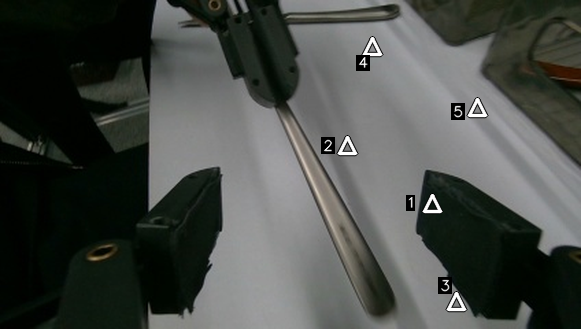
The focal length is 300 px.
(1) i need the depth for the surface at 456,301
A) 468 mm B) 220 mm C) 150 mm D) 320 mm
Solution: C
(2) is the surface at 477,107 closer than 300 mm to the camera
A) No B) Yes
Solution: B
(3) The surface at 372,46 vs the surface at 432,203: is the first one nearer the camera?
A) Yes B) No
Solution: B
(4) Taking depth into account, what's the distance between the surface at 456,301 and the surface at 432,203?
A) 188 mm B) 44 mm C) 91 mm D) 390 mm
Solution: C
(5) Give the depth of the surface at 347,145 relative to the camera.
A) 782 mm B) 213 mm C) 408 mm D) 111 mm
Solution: B
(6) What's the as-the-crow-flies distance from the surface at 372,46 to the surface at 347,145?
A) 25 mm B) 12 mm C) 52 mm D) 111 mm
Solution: D
